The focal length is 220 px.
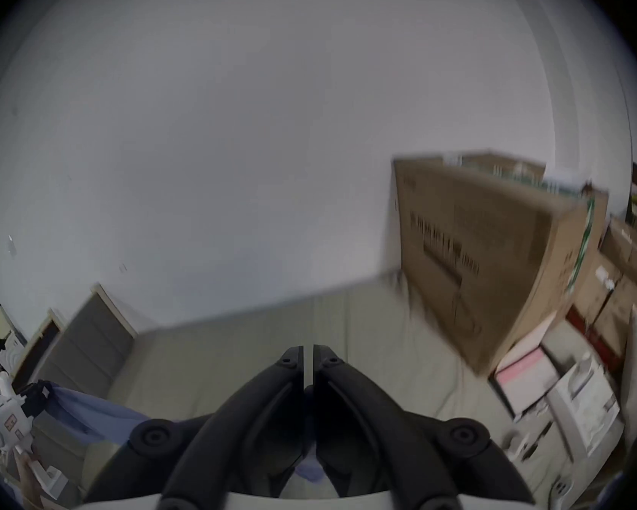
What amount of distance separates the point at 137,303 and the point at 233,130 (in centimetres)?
95.4

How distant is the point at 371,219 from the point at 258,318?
1.991ft

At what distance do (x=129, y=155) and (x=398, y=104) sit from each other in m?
0.99

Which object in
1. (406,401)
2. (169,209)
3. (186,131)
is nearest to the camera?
(406,401)

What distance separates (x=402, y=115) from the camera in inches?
25.02

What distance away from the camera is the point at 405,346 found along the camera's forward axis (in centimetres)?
59.0

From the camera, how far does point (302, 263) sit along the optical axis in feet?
2.84

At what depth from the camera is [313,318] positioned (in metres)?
0.79

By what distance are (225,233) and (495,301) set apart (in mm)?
856

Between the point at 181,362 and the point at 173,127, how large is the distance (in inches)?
35.01

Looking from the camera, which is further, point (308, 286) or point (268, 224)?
point (308, 286)

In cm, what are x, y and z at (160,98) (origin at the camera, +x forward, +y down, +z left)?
(47.5, -54.3, 53.1)

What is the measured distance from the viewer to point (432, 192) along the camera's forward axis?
0.54 m

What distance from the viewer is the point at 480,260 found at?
1.340 feet

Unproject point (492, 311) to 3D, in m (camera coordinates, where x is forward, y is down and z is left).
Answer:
(0.386, 0.127, -0.404)

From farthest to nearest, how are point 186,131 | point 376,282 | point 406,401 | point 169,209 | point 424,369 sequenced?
point 376,282 > point 169,209 > point 186,131 > point 424,369 > point 406,401

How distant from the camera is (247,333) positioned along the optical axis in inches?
30.81

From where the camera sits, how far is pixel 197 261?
78.5 centimetres

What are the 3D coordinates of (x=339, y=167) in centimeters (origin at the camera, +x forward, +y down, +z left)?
(71.2, -30.2, -7.5)

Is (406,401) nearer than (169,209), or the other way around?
(406,401)

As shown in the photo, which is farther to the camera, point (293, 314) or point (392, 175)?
point (293, 314)

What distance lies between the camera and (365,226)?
832 millimetres

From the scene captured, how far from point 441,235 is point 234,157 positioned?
2.267ft
